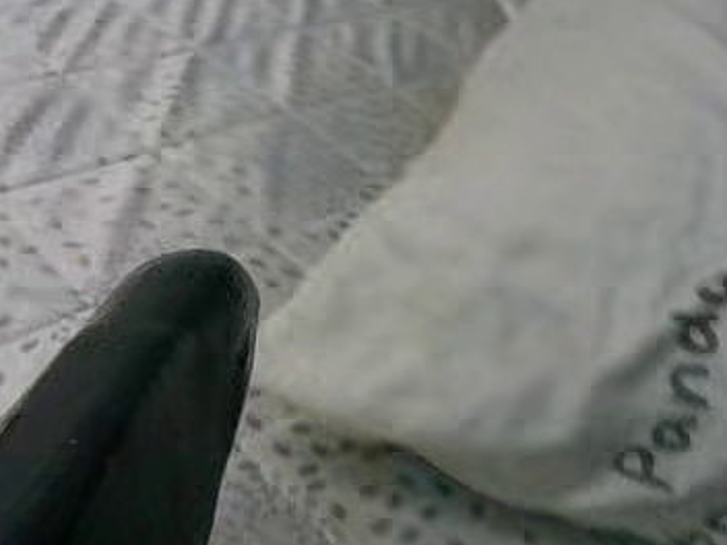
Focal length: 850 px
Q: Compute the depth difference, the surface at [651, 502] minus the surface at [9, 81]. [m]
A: -0.235
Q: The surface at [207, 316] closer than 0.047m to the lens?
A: No
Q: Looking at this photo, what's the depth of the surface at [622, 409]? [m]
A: 0.288
